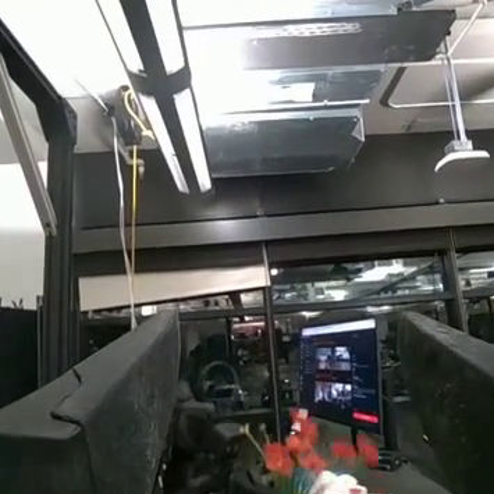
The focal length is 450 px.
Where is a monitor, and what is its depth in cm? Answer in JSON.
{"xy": [338, 397], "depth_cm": 139.9}
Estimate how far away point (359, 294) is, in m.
3.681
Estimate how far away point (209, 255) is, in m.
3.671
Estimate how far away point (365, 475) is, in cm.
147.1
